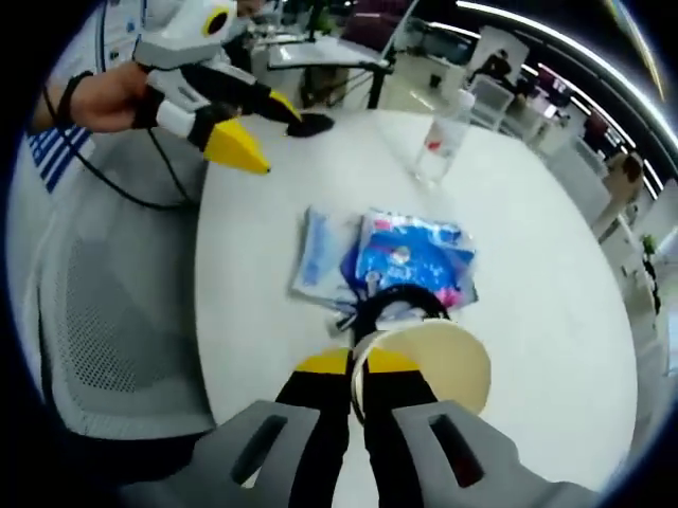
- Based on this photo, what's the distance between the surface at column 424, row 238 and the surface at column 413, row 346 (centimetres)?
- Around 16.6 centimetres
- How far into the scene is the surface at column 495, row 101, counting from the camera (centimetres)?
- Around 151.3 centimetres
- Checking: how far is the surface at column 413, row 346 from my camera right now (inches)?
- Around 3.9 inches
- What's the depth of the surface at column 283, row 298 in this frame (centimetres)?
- Around 22.3 centimetres
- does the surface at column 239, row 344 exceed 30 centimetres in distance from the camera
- No
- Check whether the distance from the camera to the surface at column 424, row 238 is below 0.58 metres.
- Yes
